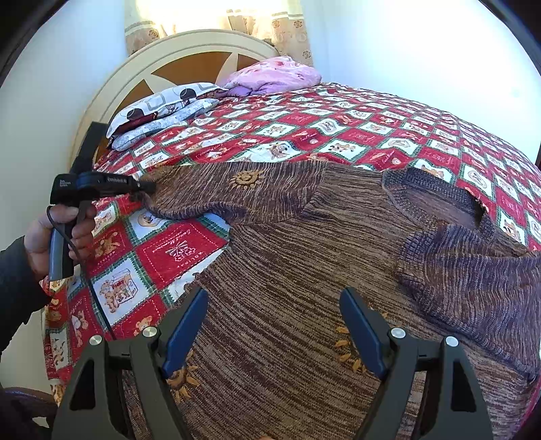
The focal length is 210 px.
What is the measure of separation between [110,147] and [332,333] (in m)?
1.236

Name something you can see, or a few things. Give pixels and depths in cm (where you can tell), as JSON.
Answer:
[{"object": "brown knitted sweater", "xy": [304, 264], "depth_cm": 18.7}, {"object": "red patterned bedspread", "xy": [338, 125], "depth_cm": 46.8}, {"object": "headboard", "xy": [189, 58]}, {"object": "neckline", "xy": [436, 193], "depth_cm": 22.9}]

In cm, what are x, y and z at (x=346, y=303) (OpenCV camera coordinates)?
(3.8, 3.7, 9.9)

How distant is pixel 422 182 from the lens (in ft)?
0.793

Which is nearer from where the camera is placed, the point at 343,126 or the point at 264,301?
the point at 264,301

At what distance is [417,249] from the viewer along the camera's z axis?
0.167 meters

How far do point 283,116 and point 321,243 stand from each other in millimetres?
485

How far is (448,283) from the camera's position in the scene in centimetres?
12.8

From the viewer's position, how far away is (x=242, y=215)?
247 mm

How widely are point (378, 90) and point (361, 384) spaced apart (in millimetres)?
2328

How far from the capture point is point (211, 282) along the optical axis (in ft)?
0.620

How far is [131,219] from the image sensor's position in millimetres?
280

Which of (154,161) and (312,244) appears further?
(154,161)

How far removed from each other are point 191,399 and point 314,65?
231.0 centimetres

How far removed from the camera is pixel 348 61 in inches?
59.52

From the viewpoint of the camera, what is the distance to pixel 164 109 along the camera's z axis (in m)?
0.705

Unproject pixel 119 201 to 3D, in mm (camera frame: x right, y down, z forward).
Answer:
(-306, -62, 329)

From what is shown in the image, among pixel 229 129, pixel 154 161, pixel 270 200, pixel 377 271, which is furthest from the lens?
pixel 229 129
